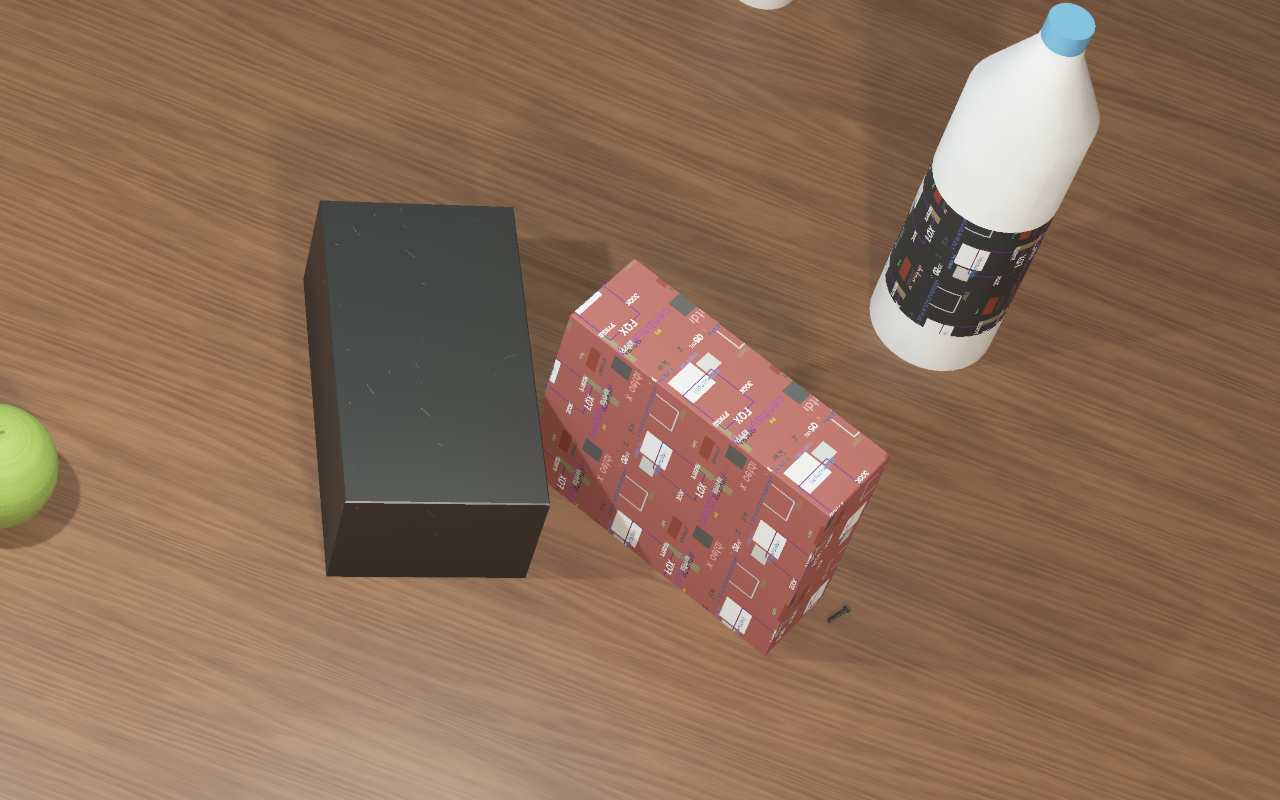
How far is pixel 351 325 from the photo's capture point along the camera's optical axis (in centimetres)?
204.9

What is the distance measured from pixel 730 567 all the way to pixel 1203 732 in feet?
1.094

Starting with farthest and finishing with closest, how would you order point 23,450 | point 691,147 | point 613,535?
point 691,147 → point 613,535 → point 23,450

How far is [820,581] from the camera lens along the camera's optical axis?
2.066m

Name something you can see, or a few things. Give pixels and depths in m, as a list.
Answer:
- box [703,456]: 1.990 m

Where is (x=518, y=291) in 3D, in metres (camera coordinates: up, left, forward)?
(0.069, 0.077, 2.092)

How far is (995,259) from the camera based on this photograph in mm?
2138

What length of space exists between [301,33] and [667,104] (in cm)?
26.2

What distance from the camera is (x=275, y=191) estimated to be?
220.7 centimetres

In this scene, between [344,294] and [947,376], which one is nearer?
[344,294]

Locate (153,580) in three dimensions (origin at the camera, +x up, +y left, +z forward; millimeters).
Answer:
(-111, 299, 2015)

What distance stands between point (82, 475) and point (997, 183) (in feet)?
1.981

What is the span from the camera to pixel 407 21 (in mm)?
2319

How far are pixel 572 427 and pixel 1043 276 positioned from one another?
42.1cm

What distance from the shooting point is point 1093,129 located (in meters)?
2.069

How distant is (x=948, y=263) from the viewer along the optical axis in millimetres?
2150

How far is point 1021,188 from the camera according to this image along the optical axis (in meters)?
2.078

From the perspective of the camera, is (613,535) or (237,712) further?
(613,535)
